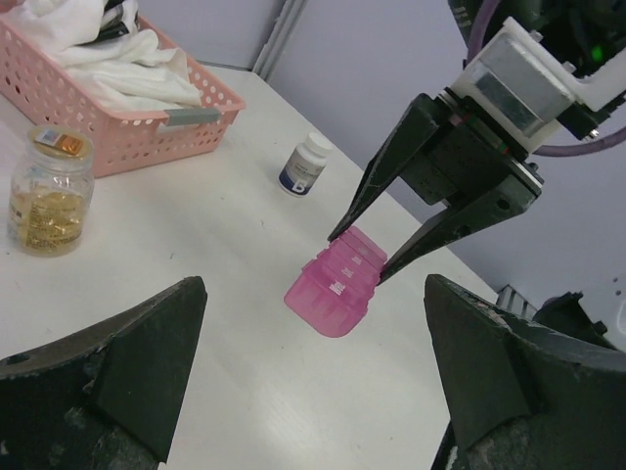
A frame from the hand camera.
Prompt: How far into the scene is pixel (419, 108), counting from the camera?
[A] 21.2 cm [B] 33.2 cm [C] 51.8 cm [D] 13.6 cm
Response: A

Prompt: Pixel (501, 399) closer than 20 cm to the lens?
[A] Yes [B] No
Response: A

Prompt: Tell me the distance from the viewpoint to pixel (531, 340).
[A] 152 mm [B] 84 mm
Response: B

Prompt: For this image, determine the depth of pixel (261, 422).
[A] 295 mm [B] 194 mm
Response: A

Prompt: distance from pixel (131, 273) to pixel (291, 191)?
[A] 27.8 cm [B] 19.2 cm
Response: A

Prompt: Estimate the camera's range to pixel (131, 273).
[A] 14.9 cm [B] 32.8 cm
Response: B

